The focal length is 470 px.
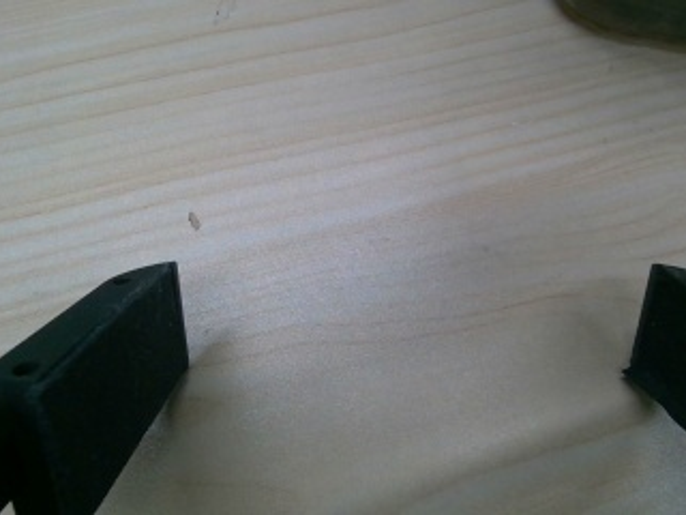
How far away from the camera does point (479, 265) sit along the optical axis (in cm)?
10.8

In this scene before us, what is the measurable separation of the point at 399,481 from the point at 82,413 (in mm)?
57

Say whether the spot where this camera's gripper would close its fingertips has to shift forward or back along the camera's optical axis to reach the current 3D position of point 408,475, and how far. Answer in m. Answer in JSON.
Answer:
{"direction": "back", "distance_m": 0.024}

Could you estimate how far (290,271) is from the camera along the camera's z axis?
0.110 m

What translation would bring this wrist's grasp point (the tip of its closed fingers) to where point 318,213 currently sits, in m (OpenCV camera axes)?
(-0.022, -0.019, 0.004)

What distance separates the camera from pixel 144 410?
76mm

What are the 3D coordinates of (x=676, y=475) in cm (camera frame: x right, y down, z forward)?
(6.4, 4.2, 8.5)

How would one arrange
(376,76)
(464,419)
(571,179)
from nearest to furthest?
1. (464,419)
2. (571,179)
3. (376,76)

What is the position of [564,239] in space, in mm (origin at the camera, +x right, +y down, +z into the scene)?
(53, -4, 109)

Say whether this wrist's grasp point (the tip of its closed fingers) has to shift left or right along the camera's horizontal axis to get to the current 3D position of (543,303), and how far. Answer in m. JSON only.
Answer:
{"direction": "right", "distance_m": 0.029}

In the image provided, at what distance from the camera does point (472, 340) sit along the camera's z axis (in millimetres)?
100

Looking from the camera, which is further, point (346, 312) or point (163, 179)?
point (163, 179)

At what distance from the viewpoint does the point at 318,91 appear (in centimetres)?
13.5

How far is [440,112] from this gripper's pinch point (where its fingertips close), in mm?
52

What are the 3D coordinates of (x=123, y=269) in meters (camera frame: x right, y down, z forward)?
(-0.052, 0.003, 0.114)

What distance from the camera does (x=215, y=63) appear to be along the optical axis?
0.143m

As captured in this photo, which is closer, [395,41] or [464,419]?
[464,419]

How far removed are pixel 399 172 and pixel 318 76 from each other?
0.138 feet

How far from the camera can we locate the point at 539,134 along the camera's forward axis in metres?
0.123

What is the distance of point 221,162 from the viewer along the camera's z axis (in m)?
0.126

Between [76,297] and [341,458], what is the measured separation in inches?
2.82

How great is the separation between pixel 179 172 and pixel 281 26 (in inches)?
2.41

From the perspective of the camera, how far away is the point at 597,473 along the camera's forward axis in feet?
0.283

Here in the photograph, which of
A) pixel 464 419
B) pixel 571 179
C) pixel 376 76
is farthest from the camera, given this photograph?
pixel 376 76

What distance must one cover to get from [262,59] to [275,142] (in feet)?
0.110

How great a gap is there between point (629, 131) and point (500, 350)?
73mm

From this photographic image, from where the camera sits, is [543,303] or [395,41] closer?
[543,303]
